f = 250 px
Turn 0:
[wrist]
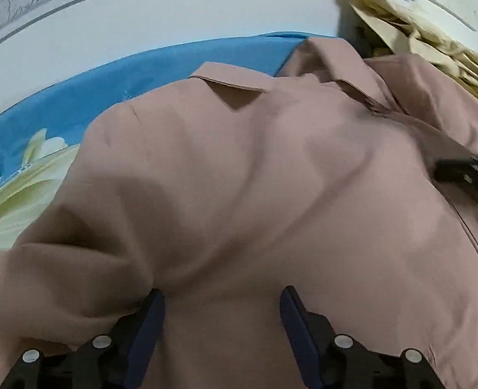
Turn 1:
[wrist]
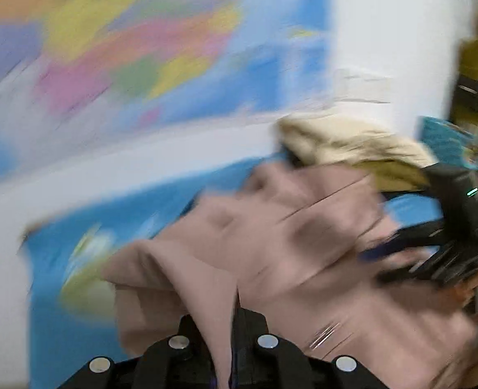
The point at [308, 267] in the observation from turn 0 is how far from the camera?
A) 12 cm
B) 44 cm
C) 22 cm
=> A
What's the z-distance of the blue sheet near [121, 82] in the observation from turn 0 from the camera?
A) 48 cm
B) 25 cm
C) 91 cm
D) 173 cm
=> B
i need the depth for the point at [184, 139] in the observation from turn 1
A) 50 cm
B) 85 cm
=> A
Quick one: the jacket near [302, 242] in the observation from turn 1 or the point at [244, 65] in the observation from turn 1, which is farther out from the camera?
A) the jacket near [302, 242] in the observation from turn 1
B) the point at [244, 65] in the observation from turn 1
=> B
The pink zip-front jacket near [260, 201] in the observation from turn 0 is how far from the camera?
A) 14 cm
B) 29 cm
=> A
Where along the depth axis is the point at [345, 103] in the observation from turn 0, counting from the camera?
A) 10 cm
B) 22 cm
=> B
